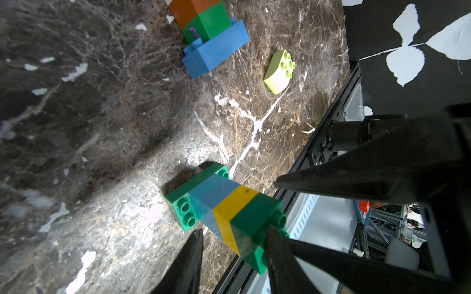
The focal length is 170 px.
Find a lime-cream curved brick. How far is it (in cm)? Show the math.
Position in the image: (280, 71)
Edges: (268, 67), (292, 77)
Size in the image = sqrt((292 - 268)^2 + (77 - 67)^2) = 26 px
Actual size: about 3.6 cm
Depth = focal length * actual size / size in the image = 170 * 3.6 / 26 = 23.5 cm
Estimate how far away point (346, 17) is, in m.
0.483
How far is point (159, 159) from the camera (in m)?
0.151
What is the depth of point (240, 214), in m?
0.108
